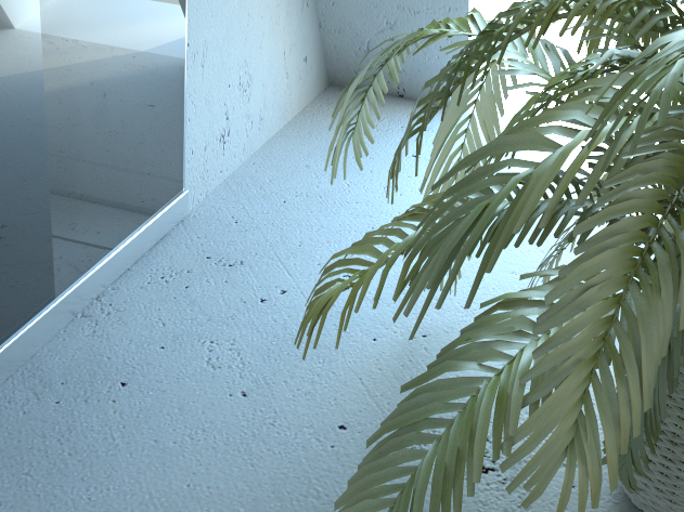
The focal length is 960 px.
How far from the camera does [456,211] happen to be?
1.01 metres

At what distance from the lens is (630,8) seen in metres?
1.04

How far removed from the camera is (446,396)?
2.93 feet

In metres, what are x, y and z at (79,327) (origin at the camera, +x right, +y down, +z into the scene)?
(-0.44, 0.12, 1.61)

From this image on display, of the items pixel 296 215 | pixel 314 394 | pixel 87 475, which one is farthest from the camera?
pixel 296 215

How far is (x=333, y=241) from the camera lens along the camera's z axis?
197 cm

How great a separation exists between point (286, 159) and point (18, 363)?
101 centimetres

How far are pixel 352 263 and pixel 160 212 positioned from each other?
84 centimetres

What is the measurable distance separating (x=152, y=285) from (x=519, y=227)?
37.9 inches

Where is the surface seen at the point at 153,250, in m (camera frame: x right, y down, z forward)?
(-0.37, -0.01, 1.87)

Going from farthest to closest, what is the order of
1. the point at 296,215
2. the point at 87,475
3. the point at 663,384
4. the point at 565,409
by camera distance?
the point at 296,215
the point at 87,475
the point at 663,384
the point at 565,409

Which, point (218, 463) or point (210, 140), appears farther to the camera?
point (210, 140)

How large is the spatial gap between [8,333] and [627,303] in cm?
96

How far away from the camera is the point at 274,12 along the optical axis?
228cm

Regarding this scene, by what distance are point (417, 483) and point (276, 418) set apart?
0.61 metres

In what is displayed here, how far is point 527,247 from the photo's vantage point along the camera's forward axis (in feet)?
6.64

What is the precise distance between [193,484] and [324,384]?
30 centimetres

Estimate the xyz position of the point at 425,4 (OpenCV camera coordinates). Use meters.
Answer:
(0.21, -0.64, 2.44)

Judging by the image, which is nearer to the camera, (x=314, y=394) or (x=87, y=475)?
(x=87, y=475)

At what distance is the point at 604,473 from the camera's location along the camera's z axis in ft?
4.59

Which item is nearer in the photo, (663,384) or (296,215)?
(663,384)

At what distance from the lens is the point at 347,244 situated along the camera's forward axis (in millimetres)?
1966

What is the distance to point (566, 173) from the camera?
0.94 meters
